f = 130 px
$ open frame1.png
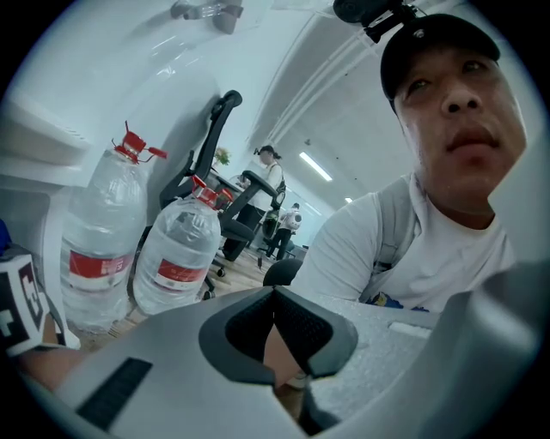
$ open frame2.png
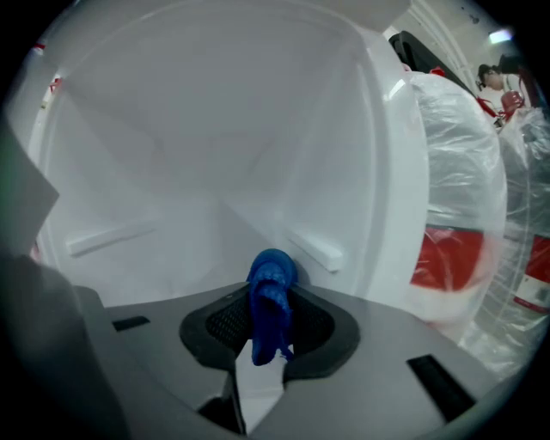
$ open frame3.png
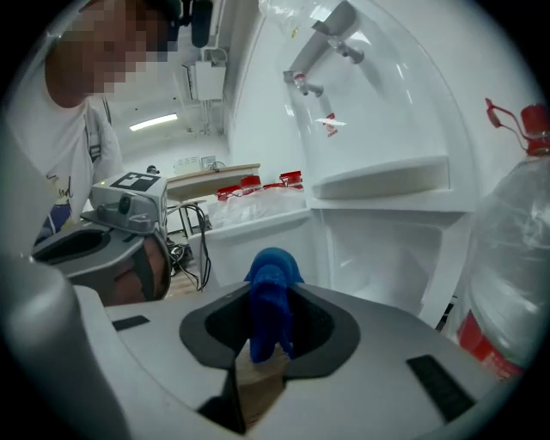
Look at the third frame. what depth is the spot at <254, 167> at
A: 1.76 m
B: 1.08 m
B
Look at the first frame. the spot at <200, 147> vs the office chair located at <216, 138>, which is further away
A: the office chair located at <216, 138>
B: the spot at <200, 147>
B
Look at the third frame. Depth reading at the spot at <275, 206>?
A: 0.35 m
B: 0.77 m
A
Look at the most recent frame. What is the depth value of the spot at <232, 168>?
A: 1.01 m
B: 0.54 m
A
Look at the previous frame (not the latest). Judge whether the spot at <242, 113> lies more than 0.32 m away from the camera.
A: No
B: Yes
A
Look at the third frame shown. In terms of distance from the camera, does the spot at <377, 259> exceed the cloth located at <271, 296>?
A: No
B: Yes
B
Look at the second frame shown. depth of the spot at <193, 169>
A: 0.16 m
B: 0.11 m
A
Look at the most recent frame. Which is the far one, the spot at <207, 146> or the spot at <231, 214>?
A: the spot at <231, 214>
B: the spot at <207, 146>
B
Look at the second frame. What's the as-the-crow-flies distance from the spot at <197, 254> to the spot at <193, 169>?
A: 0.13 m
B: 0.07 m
A
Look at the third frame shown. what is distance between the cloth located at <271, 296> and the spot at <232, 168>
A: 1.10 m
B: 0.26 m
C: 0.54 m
A
